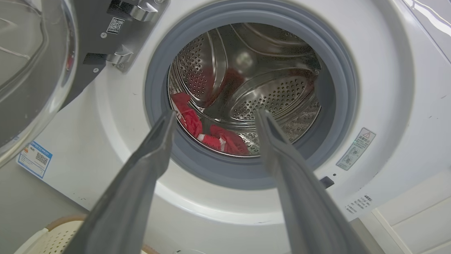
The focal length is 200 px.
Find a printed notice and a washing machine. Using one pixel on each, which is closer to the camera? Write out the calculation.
Printed notice: at (366, 135), depth ≈ 33.0 cm
Washing machine: at (336, 44), depth ≈ 27.7 cm
Compare the depths: 27.7 < 33.0
Closer to the camera: washing machine
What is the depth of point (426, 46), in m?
0.249
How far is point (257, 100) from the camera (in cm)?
76.2
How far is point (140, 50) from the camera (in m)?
0.321
